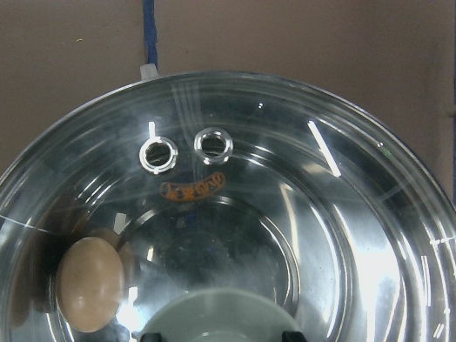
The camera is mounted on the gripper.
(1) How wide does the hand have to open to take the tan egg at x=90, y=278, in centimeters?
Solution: roughly 3.9 centimeters
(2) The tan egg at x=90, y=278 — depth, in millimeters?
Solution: roughly 240 millimeters
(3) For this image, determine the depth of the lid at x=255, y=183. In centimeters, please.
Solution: roughly 24.6 centimeters
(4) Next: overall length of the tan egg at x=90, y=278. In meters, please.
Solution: roughly 0.057 meters
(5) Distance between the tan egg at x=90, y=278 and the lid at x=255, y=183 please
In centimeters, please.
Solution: roughly 11.4 centimeters
